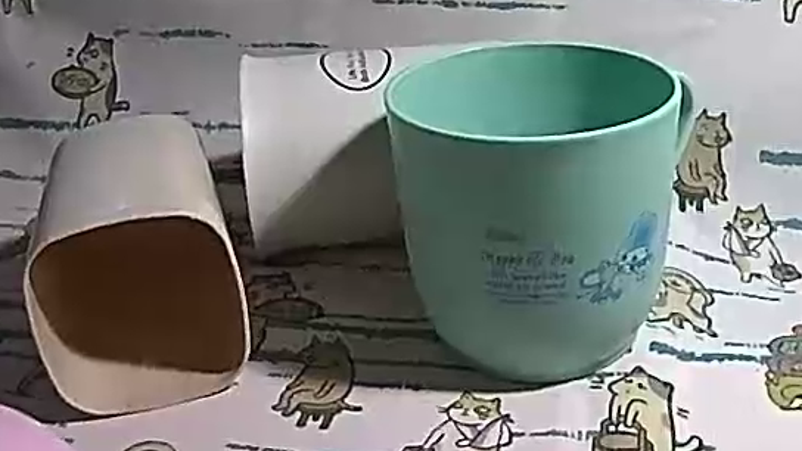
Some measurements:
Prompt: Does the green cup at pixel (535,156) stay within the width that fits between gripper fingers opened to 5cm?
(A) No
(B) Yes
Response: A

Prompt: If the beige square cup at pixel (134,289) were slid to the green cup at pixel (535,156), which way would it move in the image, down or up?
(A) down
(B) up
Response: B

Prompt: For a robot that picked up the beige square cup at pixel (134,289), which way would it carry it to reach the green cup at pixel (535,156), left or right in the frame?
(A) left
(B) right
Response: B

